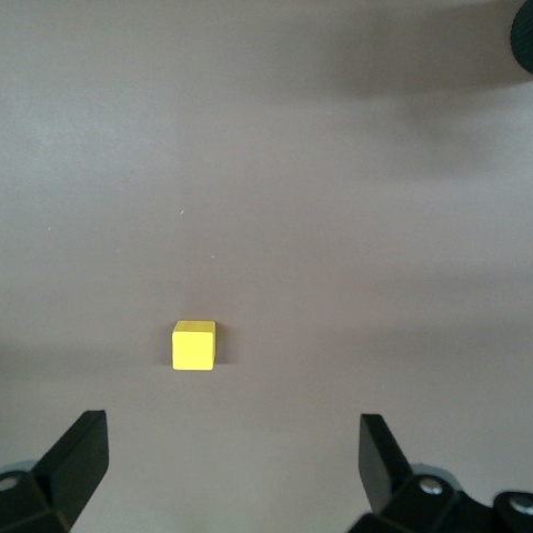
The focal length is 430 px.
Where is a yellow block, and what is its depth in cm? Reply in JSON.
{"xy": [192, 335], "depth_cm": 52.6}
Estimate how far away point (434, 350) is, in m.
0.576
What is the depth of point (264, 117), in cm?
52.0
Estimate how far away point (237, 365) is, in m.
0.582
